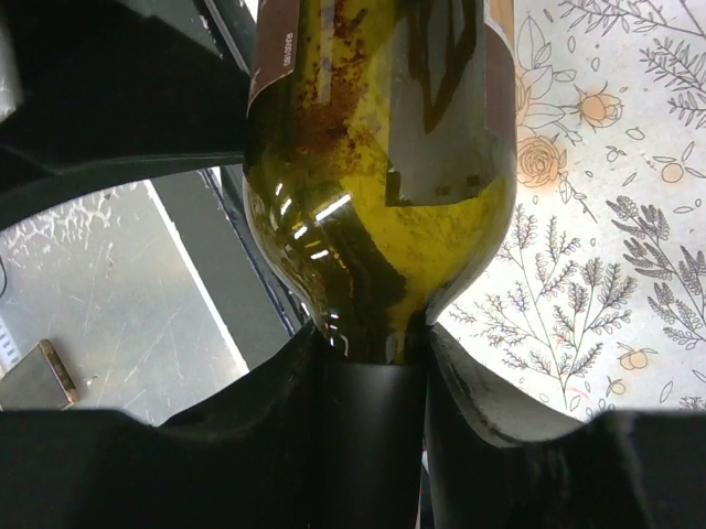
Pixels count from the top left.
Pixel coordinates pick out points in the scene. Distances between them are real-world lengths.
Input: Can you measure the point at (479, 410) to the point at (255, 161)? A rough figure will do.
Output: 8 centimeters.
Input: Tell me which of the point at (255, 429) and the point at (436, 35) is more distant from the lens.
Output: The point at (436, 35).
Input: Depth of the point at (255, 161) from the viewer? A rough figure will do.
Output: 11 centimeters.
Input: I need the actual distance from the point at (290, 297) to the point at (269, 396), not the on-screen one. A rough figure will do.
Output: 27 centimeters.
